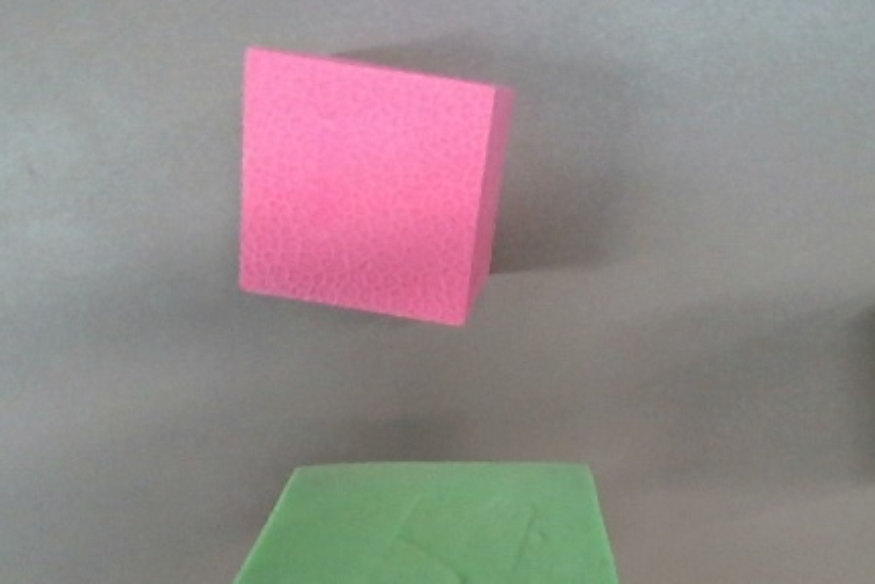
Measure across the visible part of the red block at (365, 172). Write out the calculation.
Physical size ≈ 5.7 cm
Endpoints: (344, 307), (382, 69)
Size in the image = √((382 − 344)² + (307 − 69)²) = 241 px
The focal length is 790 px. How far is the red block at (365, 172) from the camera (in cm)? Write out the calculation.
Depth = focal length × physical size / size in the image = 790 × 5.7 / 241 = 18.7 cm
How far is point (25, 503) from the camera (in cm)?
30.4
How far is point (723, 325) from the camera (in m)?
0.256
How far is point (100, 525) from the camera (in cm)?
30.4
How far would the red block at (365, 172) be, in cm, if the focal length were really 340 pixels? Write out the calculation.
Depth = focal length × physical size / size in the image = 340 × 5.7 / 241 = 8.0 cm
